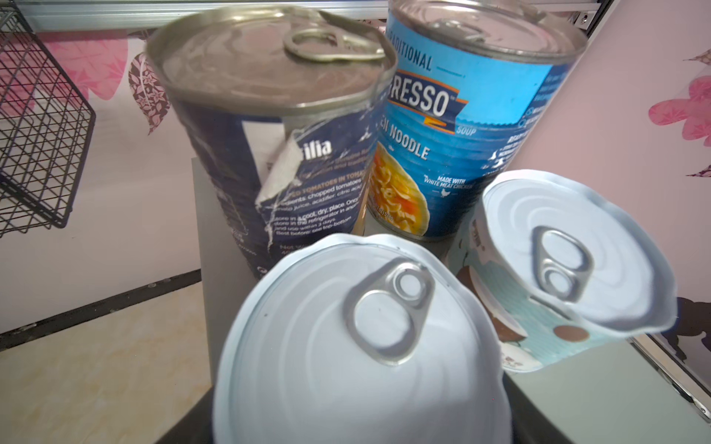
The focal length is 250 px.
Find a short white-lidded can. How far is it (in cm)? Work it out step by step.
Position in the image: (361, 349)
Edge pixels: (227, 339), (496, 339)
Apparent span = 496 - 227 = 269 px
Physical span: about 7.5 cm
Depth = focal length * physical span / apparent span = 250 * 7.5 / 269 = 7.0 cm
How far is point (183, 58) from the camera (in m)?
0.070
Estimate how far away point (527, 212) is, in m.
0.112
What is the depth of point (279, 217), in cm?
8.4
